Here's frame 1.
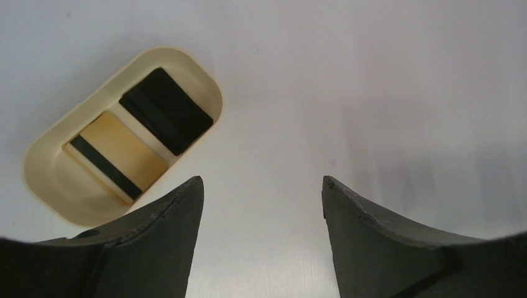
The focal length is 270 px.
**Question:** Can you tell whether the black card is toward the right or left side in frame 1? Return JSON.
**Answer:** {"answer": "left"}

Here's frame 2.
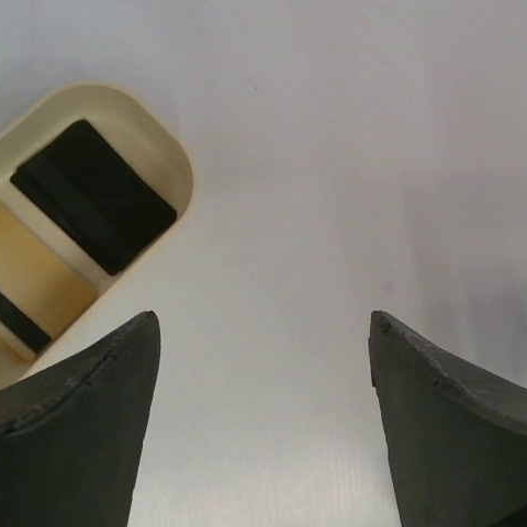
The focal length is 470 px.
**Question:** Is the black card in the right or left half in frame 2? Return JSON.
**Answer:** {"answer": "left"}

